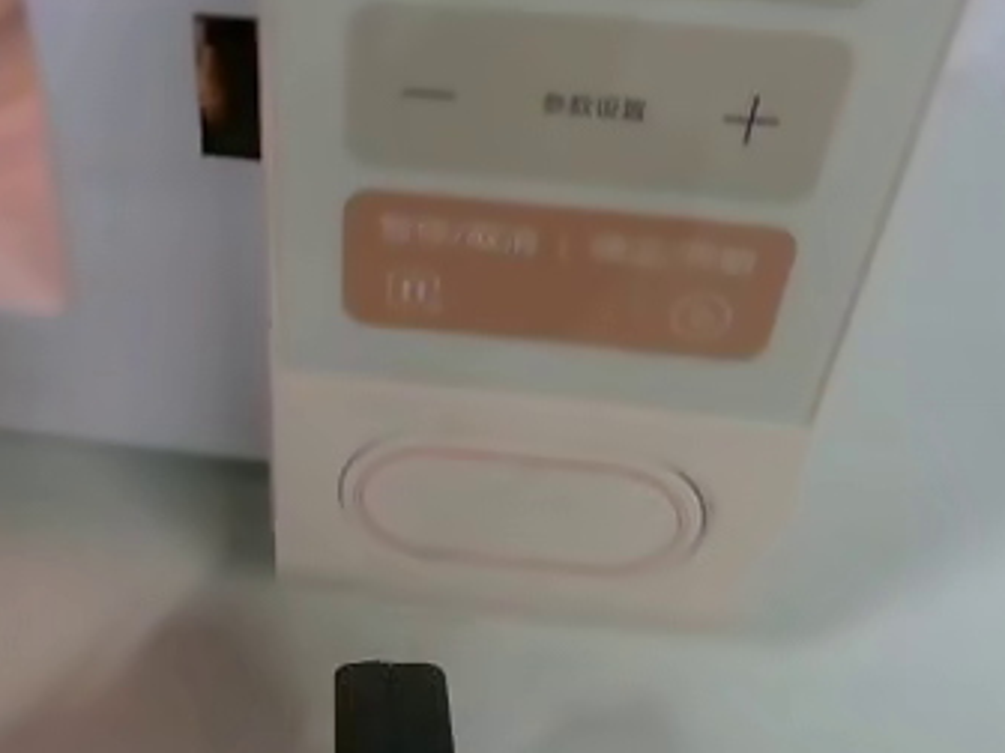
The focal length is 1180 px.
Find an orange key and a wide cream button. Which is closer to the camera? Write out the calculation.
Orange key: pixel (569, 279), depth ≈ 15.7 cm
Wide cream button: pixel (518, 509), depth ≈ 18.6 cm
Comparison: 15.7 < 18.6
Closer: orange key
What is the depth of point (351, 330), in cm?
16.9
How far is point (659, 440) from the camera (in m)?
0.173
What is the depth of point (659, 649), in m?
0.216
